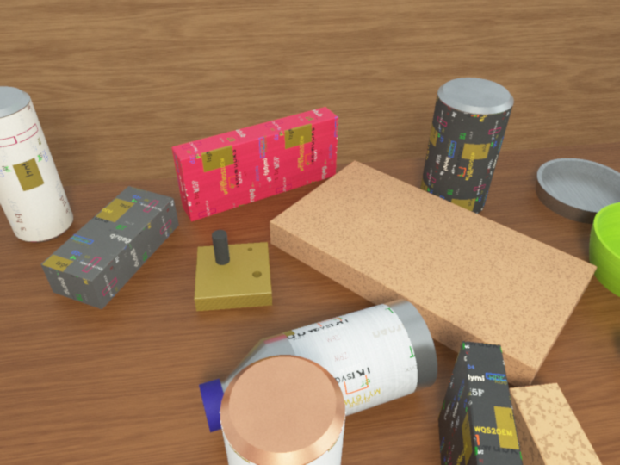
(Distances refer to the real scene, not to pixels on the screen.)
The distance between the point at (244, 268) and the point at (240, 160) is 0.114 metres.
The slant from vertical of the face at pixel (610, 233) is 18°.
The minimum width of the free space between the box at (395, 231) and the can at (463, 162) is 0.004 metres.
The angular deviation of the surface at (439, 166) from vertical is 0°.
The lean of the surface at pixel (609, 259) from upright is 8°.
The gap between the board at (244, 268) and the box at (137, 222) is 0.042 metres.
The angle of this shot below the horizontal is 41°.
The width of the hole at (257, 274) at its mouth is 0.008 metres.
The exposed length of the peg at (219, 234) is 0.029 metres.
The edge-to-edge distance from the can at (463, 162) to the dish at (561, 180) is 0.057 metres.
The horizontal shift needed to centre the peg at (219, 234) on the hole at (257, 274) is 0.035 metres.
